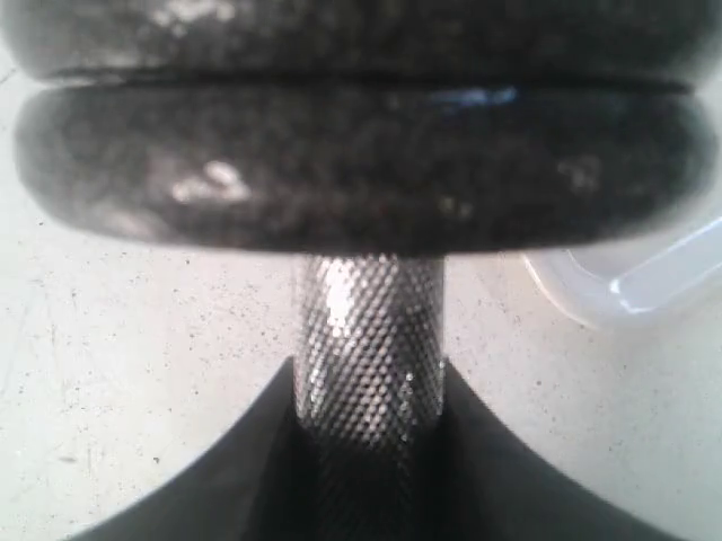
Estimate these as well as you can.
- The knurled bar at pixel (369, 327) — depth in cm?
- Its depth is about 7.9 cm.
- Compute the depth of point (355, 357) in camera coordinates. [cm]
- Estimated at 8.0 cm.
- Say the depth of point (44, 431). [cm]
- It's 16.9 cm away.
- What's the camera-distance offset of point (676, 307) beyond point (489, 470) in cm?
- Roughly 12.7 cm farther from the camera.
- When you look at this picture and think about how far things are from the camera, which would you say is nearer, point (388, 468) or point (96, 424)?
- That would be point (388, 468).
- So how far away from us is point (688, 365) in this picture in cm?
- Somewhere near 19.4 cm.
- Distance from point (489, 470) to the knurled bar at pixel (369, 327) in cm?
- I get 2.4 cm.
